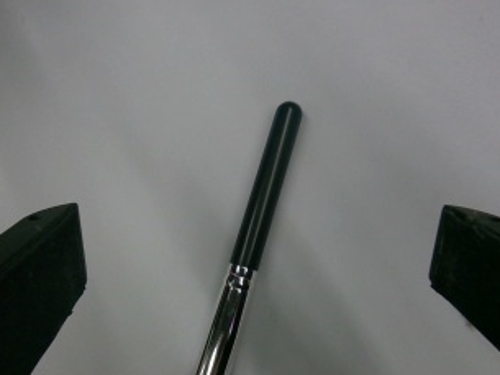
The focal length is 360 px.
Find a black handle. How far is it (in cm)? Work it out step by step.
Pixel: (256, 223)
Endpoints: (244, 265), (291, 101)
Span in the image = √((291 - 244)² + (265 - 101)²) = 171 px
True span ≈ 7.1 cm
Distance from the camera = focal length × true span / span in the image = 360 × 7.1 / 171 = 14.9 cm
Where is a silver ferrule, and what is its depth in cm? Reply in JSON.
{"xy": [215, 365], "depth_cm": 13.4}
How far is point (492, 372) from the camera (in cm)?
13.1
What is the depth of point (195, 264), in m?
0.152
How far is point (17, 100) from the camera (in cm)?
18.0
